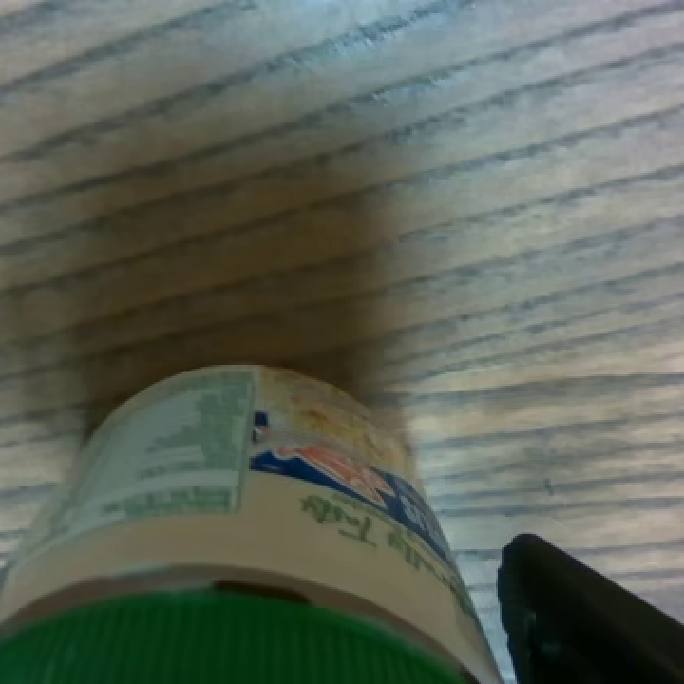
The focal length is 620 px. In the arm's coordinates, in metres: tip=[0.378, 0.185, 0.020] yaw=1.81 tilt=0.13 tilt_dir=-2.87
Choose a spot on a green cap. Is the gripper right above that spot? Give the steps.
Green cap: at (175, 637)
Going straight down, the gripper lands at: (257, 479)
Offset right in the picture: about -0.006 m
Offset up in the picture: about 0.021 m, ignoring height (the point only appears below the landing spot because of the viewpoint)
Picture right, in the arm's axes = (cos(yaw), sin(yaw)) = (cos(1.81), sin(1.81)) = (-0.237, 0.972)
Picture up, in the arm's axes = (-sin(yaw), cos(yaw)) = (-0.972, -0.237)
Move = offset right * picture right + offset up * picture up = -0.006 * (-0.237, 0.972) + 0.021 * (-0.972, -0.237) = (-0.019, -0.011) m
Target = tip + move = (0.378, 0.185) + (-0.019, -0.011) = (0.359, 0.174) m
Distance to move = sqrt((-0.019)^2 + (-0.011)^2) = 0.022 m
Lined up (within 0.02 m)? 0.022 >= 0.02, so no
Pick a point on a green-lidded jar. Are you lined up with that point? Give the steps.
Green-lidded jar: at (234, 559)
Going straight down, the gripper lands at: (257, 479)
Offset right in the picture: about -0.002 m
Offset up in the picture: about 0.023 m, ignoring height (the point only appears below the landing spot because of the viewpoint)
Picture right, in the arm's axes = (cos(yaw), sin(yaw)) = (cos(1.81), sin(1.81)) = (-0.237, 0.972)
Picture up, in the arm's axes = (-sin(yaw), cos(yaw)) = (-0.972, -0.237)
Move = offset right * picture right + offset up * picture up = -0.002 * (-0.237, 0.972) + 0.023 * (-0.972, -0.237) = (-0.022, -0.007) m
Target = tip + move = (0.378, 0.185) + (-0.022, -0.007) = (0.356, 0.178) m
Distance to move = sqrt((-0.022)^2 + (-0.007)^2) = 0.023 m
Lined up (within 0.02 m)? 0.023 >= 0.02, so no
